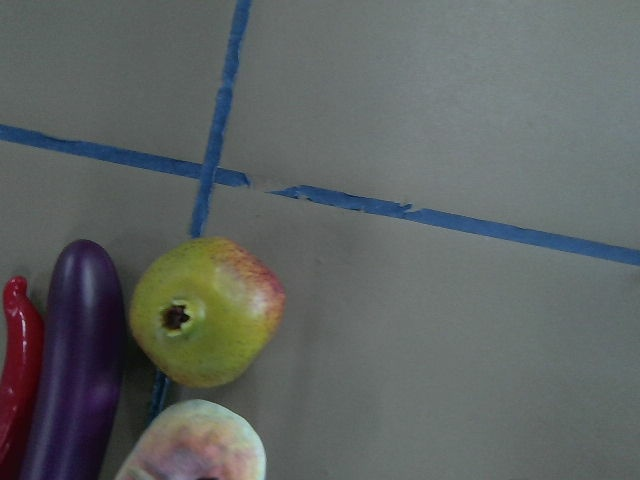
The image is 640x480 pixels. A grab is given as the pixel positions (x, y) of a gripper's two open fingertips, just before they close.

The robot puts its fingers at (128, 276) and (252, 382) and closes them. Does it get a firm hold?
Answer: Yes

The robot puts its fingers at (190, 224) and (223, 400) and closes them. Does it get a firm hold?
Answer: Yes

